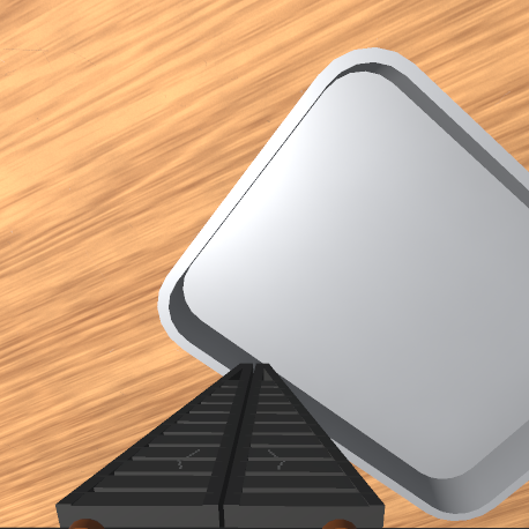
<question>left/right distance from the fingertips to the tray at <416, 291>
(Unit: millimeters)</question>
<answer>82 mm right</answer>
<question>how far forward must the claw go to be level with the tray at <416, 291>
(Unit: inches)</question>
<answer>4.8 in</answer>
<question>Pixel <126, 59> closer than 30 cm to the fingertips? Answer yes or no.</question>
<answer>Yes</answer>
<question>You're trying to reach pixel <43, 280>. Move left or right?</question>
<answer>Left</answer>
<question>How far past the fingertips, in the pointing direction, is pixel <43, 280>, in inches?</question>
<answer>5.1 in</answer>
